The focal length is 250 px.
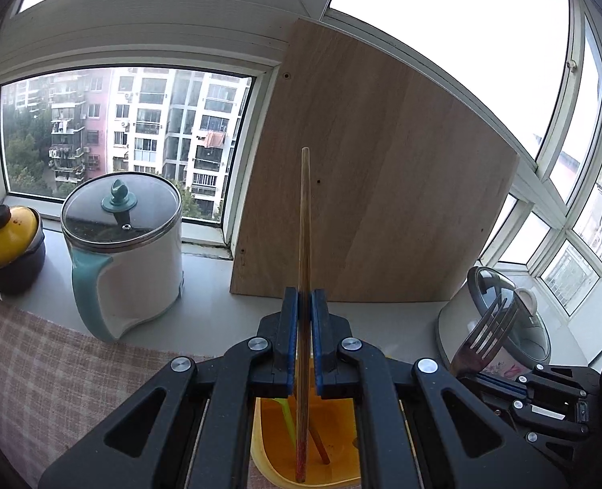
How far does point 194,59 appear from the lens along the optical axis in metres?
0.24

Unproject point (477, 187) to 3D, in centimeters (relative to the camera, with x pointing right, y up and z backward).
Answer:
(34.6, 10.8, -38.4)

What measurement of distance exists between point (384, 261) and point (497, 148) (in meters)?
0.34

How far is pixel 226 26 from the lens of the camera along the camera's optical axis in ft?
0.67

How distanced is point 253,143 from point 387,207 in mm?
220

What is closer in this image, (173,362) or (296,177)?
(173,362)

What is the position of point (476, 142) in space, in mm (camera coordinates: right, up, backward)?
(316, 179, -333)

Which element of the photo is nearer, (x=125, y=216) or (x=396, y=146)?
(x=125, y=216)

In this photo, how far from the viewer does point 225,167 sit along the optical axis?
403 millimetres

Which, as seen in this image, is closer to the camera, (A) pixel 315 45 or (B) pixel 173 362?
(B) pixel 173 362

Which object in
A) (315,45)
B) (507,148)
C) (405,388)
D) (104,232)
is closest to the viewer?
(405,388)

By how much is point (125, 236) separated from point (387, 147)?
13.42 inches

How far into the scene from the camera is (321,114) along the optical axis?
27.3cm

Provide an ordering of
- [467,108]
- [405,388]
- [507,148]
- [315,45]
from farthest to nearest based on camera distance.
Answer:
[507,148] → [467,108] → [315,45] → [405,388]

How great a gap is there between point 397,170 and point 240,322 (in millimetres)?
321

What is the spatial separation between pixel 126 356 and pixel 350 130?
0.41 meters

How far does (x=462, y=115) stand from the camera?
11.94 inches

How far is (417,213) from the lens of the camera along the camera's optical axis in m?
0.38

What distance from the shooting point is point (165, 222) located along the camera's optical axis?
9.48 inches

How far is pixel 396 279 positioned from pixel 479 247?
0.25 m

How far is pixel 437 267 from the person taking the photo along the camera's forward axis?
465 mm

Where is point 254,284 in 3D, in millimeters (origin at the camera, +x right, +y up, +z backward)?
(-74, -63, -382)

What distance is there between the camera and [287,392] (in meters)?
0.07
